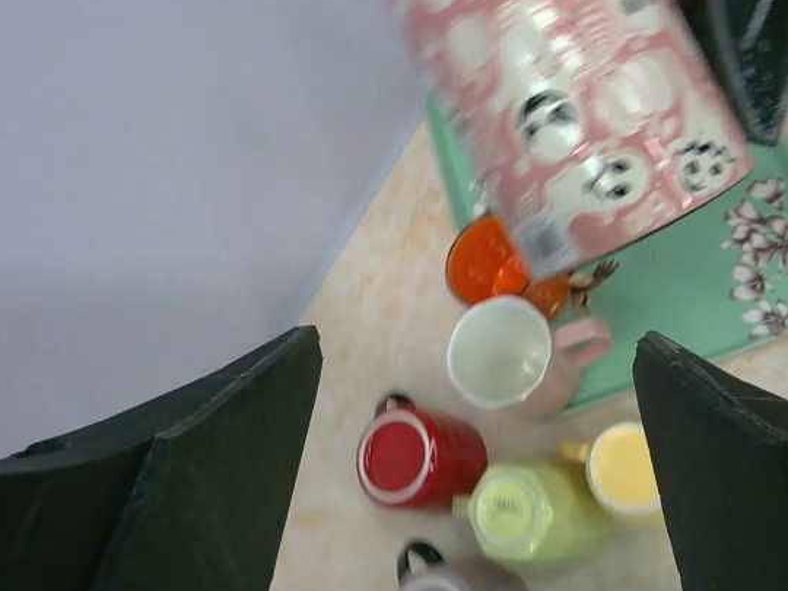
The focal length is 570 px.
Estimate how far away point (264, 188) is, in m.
0.605
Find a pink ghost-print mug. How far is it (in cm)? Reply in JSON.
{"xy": [547, 38], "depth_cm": 16.8}
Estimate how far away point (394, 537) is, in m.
0.530
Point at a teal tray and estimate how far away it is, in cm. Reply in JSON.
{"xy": [759, 266], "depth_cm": 46.3}
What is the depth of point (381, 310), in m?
0.636
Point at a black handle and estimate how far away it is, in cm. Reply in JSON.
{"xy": [422, 549], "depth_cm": 48.8}
